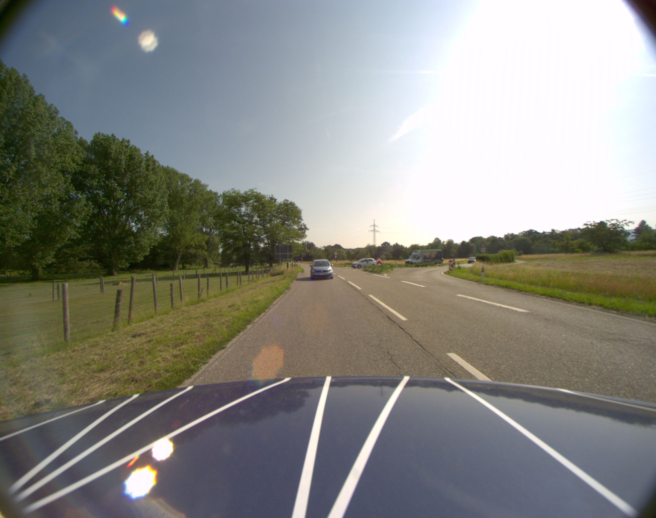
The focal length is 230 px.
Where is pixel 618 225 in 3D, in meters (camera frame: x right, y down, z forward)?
(56.86, -7.10, 45.28)

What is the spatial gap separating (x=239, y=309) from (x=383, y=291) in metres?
6.44

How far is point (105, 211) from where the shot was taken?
54.4 meters

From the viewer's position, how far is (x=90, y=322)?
990 cm

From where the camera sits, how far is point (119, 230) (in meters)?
56.4

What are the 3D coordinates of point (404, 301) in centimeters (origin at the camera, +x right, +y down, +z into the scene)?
(276, 147, 846)

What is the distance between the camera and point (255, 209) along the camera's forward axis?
47714mm

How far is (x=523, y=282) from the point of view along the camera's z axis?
1286cm

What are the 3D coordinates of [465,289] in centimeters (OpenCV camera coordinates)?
(679, 137, 1147)

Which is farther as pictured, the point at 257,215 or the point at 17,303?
the point at 257,215

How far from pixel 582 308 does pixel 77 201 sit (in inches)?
2508

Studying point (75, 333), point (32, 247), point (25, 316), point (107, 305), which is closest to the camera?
point (75, 333)

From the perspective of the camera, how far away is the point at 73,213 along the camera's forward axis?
46.2 m

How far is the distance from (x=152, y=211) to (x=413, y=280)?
66.0 meters

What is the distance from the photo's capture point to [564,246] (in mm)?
57730

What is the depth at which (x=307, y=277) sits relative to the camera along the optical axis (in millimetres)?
21293

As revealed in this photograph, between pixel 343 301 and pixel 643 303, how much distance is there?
9356 millimetres

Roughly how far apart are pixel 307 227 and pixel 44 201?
48.0 meters

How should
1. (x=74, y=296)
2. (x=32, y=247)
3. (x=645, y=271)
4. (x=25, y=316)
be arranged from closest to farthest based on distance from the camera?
(x=25, y=316), (x=645, y=271), (x=74, y=296), (x=32, y=247)

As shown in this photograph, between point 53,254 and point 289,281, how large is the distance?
4928 centimetres

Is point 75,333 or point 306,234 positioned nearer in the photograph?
point 75,333

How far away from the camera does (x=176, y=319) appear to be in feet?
27.5

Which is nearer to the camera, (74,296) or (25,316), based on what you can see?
(25,316)
